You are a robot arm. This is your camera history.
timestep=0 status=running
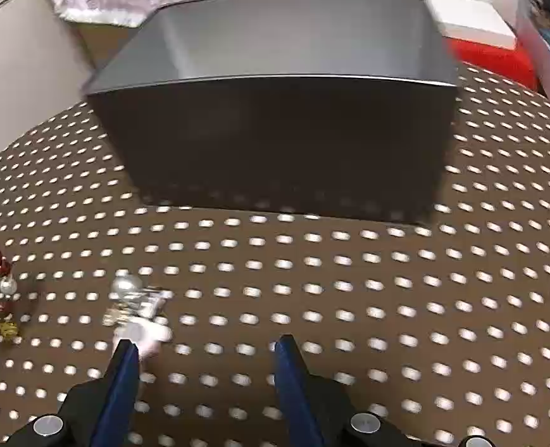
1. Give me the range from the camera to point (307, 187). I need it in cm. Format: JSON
{"value_cm": 15.9}
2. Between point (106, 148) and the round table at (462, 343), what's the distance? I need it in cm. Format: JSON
{"value_cm": 21.9}
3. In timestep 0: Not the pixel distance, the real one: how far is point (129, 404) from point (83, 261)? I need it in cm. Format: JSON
{"value_cm": 10.0}
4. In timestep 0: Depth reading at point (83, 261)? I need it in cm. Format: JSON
{"value_cm": 17.0}
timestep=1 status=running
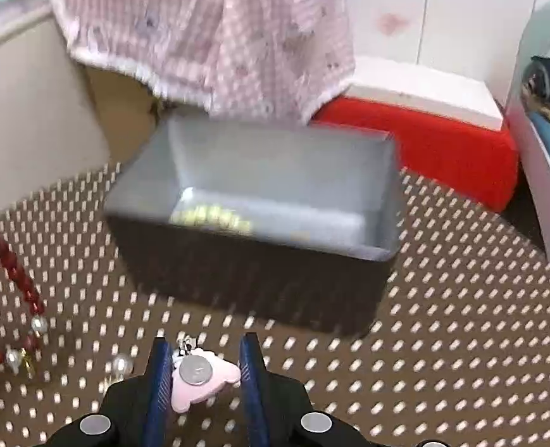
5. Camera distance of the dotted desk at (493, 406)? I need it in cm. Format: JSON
{"value_cm": 17.2}
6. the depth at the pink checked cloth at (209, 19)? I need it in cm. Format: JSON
{"value_cm": 65.6}
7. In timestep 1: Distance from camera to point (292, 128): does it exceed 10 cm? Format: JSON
{"value": true}
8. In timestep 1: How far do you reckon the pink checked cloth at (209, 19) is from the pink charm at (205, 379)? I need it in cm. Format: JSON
{"value_cm": 69.9}
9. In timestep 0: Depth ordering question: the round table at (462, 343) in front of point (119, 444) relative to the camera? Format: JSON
{"value": false}
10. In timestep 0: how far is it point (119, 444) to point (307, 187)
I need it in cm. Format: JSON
{"value_cm": 11.7}
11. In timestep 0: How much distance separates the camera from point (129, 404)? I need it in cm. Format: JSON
{"value_cm": 9.1}
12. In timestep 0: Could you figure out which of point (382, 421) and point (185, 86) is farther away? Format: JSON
{"value": "point (185, 86)"}
